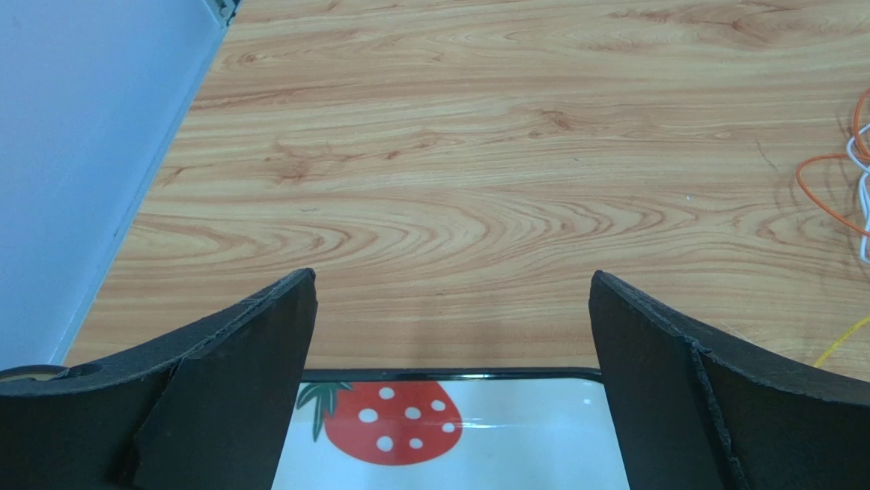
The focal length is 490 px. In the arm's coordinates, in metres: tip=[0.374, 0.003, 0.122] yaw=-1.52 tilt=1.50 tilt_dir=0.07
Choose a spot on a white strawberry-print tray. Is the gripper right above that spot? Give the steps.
White strawberry-print tray: at (472, 434)
Where the gripper would land: (482, 384)
Error right in the picture ≈ -0.006 m
Error up in the picture ≈ -0.020 m
Picture right, in the arm's axes = (cos(yaw), sin(yaw)) = (cos(-1.52), sin(-1.52)) = (0.051, -0.999)
Picture up, in the arm's axes = (-sin(yaw), cos(yaw)) = (0.999, 0.051)
Move = error right * picture right + error up * picture up = -0.006 * (0.051, -0.999) + (-0.020) * (0.999, 0.051) = (-0.020, 0.005) m
Target = tip + move = (0.374, 0.003) + (-0.020, 0.005) = (0.354, 0.008) m
Distance to move = sqrt((-0.020)^2 + 0.005^2) = 0.021 m
Lined up (within 0.02 m)? 0.021 >= 0.02, so no
